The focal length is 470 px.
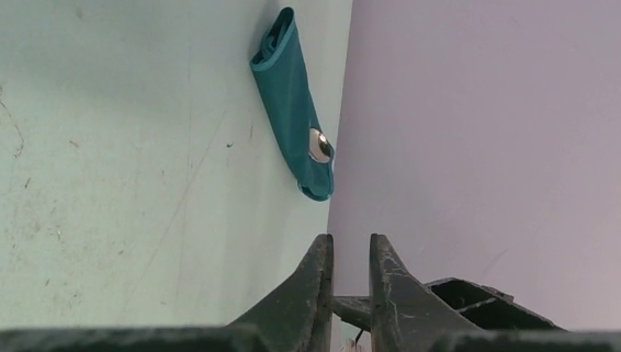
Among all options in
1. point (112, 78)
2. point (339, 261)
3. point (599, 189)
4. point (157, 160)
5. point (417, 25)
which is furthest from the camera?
point (417, 25)

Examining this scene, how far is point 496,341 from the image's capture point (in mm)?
32

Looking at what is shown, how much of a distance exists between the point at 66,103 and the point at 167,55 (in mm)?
101

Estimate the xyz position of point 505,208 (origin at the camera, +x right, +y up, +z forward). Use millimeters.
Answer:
(331, -56, 768)

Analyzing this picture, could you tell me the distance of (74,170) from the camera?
0.305 meters

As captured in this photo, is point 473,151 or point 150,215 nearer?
point 150,215

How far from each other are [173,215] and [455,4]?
62.3 centimetres

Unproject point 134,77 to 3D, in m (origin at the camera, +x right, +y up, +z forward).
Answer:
(-0.122, 0.069, 0.345)

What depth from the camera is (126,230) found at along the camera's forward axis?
0.356 m

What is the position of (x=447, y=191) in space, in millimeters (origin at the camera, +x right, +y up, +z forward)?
(239, -27, 801)

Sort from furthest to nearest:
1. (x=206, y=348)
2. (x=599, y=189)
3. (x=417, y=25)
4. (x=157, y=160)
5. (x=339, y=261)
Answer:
(x=417, y=25) → (x=599, y=189) → (x=157, y=160) → (x=339, y=261) → (x=206, y=348)

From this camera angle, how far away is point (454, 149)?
0.796 meters

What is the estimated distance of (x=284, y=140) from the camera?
57.8cm

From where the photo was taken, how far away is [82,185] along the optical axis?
314mm

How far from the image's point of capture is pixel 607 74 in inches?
27.97

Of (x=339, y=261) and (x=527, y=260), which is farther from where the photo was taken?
(x=527, y=260)

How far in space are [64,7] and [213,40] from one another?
0.512ft

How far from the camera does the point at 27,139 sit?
0.899 ft

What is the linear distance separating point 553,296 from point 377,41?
53.4 centimetres

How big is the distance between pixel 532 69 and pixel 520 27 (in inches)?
2.87

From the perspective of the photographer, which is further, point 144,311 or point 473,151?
point 473,151

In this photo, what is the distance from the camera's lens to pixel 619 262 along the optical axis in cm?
70.5

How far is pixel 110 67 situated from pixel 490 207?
0.642 metres
